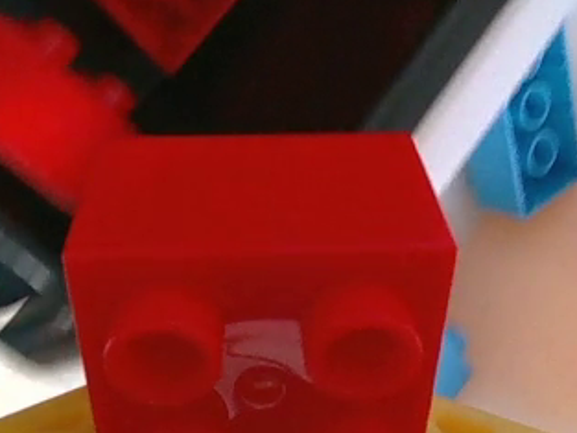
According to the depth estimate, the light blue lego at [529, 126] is 0.221 metres from the camera.
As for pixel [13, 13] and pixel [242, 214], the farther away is pixel [13, 13].
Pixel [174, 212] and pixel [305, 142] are 0.018 metres apart.
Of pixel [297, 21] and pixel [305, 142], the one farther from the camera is pixel [297, 21].
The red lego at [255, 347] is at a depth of 0.066 metres.
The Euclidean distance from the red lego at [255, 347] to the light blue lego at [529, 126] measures 0.177 metres.
